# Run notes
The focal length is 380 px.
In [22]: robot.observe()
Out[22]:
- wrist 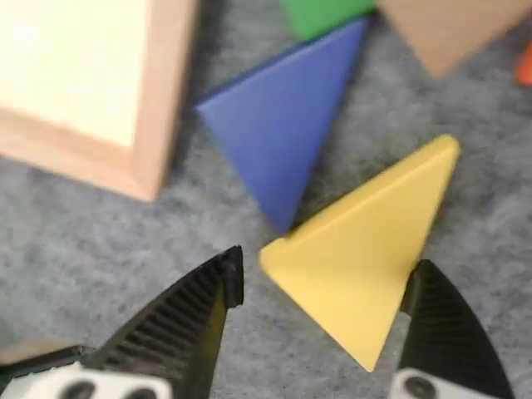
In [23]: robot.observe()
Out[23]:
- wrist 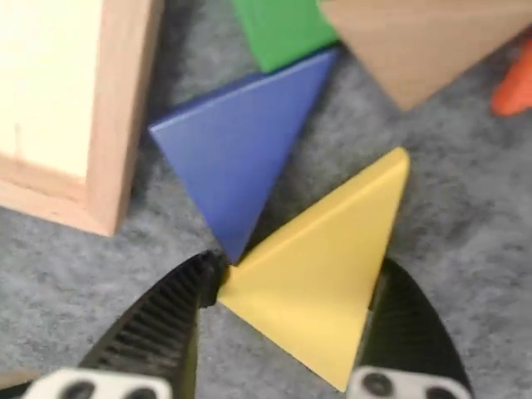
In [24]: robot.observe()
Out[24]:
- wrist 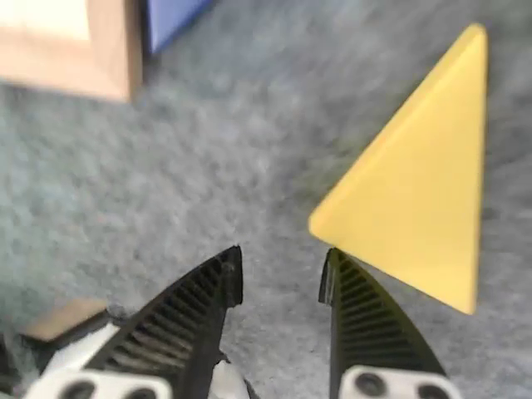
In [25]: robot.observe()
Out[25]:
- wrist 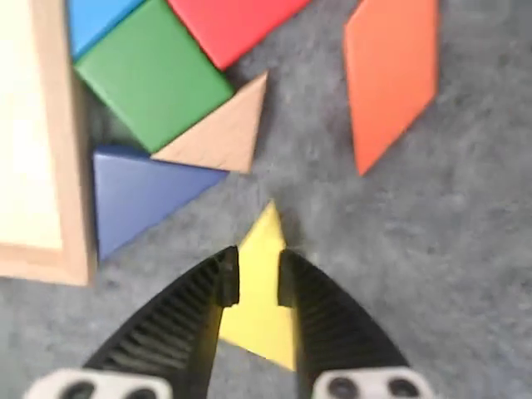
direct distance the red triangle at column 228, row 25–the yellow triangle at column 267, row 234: 7.6cm
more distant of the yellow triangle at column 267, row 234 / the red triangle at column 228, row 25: The yellow triangle
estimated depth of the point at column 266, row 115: 13.3cm
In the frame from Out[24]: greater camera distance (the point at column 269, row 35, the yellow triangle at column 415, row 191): The yellow triangle at column 415, row 191
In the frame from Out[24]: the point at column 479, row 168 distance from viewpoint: 10.8cm
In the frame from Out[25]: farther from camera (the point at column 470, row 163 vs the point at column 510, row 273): The point at column 510, row 273
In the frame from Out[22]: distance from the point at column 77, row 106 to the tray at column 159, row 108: 2.6cm
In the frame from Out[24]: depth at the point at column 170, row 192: 12.8cm
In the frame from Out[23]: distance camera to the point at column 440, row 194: 10.2cm
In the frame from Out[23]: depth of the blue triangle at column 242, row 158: 9.8cm
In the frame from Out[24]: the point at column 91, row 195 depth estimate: 13.3cm
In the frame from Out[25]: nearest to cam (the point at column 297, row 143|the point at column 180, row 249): The point at column 297, row 143
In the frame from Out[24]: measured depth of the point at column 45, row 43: 9.7cm
